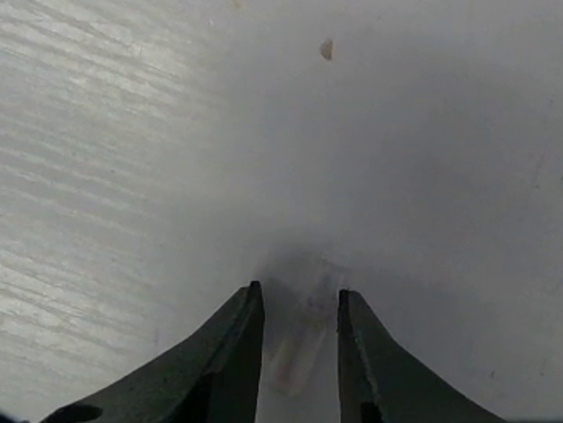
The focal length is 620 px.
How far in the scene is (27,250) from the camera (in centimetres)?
14.8

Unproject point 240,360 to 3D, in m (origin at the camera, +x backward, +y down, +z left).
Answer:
(-0.116, 0.028, 0.008)

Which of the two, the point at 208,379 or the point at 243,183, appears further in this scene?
the point at 243,183

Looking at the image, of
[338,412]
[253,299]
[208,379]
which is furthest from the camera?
[338,412]

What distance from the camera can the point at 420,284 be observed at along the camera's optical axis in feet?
0.50

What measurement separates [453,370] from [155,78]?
103 millimetres

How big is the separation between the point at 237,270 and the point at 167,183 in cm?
2.6

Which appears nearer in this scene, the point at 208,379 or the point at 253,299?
the point at 208,379

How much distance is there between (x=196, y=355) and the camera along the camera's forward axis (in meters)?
0.10

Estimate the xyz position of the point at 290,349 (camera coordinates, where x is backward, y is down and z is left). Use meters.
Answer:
(-0.155, 0.035, -0.003)

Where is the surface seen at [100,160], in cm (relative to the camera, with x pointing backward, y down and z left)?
(-14.5, -1.2, 4.1)

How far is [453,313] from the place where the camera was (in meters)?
0.15

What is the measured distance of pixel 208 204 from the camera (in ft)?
0.48

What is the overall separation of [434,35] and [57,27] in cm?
8.5

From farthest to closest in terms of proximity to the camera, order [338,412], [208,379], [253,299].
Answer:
[338,412] > [253,299] > [208,379]

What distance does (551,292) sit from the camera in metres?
0.15

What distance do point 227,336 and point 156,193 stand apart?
0.05m

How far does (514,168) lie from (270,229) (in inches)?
2.44

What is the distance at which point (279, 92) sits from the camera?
0.471ft

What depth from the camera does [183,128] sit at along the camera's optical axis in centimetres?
14.4

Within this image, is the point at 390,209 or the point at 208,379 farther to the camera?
the point at 390,209

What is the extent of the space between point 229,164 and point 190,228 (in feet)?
0.06

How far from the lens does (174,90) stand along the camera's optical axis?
0.469 feet
